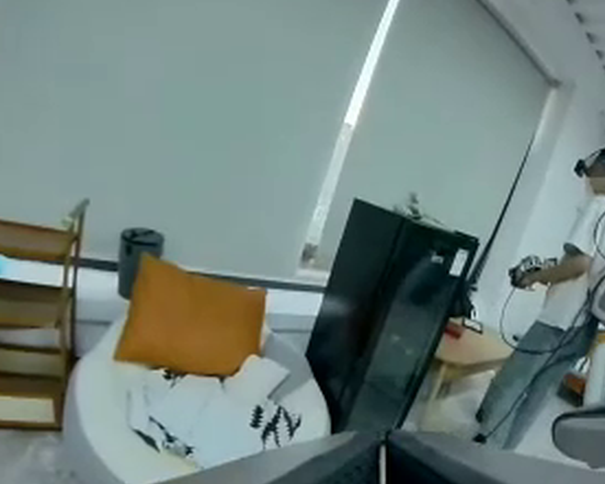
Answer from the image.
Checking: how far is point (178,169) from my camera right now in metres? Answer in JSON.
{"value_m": 1.46}

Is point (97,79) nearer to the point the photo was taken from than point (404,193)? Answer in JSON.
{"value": true}

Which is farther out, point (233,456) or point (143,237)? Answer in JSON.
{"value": "point (143,237)"}

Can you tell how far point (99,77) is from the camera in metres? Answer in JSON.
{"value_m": 1.22}

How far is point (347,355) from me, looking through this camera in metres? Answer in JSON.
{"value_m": 1.20}

